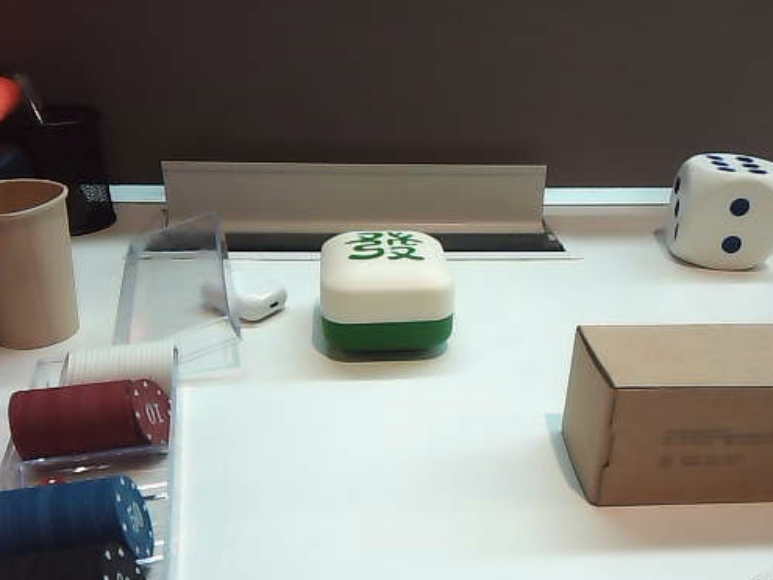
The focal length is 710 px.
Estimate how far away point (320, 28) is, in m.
0.635
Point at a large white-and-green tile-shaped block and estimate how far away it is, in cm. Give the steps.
Pixel: (386, 291)
Opposite edges: (319, 294), (453, 294)
Apparent size = 453 - 319 = 134 px
True size: about 8.4 cm
Depth = focal length * true size / apparent size = 710 * 8.4 / 134 = 44.5 cm
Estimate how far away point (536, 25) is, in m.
0.651
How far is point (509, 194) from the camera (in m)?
0.696
